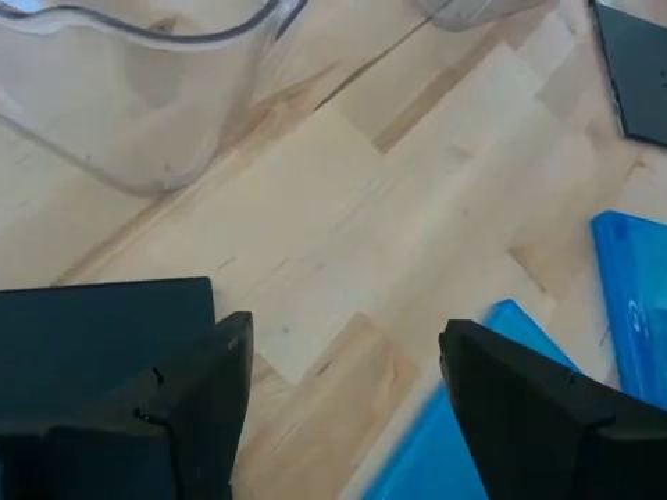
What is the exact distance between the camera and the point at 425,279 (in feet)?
0.85

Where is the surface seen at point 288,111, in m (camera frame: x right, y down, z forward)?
(-0.027, -0.080, 0.261)

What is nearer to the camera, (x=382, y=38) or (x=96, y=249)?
(x=96, y=249)

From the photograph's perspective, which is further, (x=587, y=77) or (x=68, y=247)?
(x=587, y=77)

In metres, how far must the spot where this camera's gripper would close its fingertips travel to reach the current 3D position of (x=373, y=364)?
0.13

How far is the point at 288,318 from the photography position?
220mm

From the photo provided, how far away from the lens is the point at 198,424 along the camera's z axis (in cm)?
6.6

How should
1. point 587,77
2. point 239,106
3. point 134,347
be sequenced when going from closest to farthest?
point 134,347, point 239,106, point 587,77

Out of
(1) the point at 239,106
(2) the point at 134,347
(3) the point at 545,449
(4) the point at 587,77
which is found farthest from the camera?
(4) the point at 587,77

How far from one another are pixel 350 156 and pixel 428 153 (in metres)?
0.06

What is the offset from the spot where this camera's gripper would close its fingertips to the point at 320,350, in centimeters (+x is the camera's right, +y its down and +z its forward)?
(-1.1, 3.0, 11.2)

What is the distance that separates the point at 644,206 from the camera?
0.35m

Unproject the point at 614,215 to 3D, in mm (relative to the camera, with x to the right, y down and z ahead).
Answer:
(190, -23, 313)

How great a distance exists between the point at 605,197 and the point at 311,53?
0.763ft

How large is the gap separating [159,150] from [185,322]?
87 millimetres

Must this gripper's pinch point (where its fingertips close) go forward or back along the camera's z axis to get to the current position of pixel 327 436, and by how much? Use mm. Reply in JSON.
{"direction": "forward", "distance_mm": 100}

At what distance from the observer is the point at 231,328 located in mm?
93

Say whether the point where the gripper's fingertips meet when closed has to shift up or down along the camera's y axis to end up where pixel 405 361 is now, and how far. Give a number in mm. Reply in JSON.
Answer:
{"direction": "down", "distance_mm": 38}

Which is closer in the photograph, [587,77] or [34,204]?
[34,204]

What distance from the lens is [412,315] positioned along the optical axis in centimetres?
24.8

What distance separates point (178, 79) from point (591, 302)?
0.926 ft

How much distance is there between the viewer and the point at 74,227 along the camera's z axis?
0.19 m

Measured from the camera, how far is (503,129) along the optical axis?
0.32m

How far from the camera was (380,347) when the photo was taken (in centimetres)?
23.5

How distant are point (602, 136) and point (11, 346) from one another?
406mm

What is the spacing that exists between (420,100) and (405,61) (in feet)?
0.10

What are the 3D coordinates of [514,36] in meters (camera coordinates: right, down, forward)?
(0.142, -0.168, 0.362)
